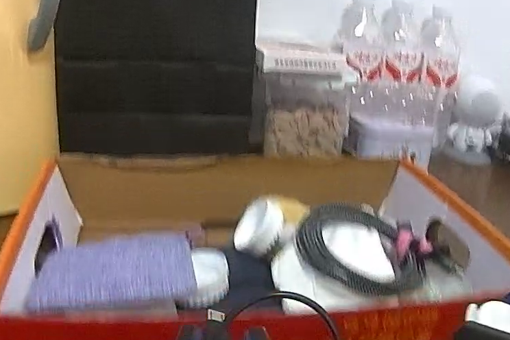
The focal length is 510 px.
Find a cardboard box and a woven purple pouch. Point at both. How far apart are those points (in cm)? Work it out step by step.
Cardboard box: pixel (84, 198), depth: about 45.0 cm
Woven purple pouch: pixel (149, 266), depth: about 31.9 cm
Difference in the image plane: about 9.2 cm
Depth difference = 45.0 - 31.9 = 13.1 cm
Total distance = sqrt(difference in the image plane^2 + depth difference^2) = sqrt(9.2^2 + 13.1^2) = 16.0 cm
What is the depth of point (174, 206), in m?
0.467
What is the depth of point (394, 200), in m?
0.482
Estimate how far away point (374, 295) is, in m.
0.296
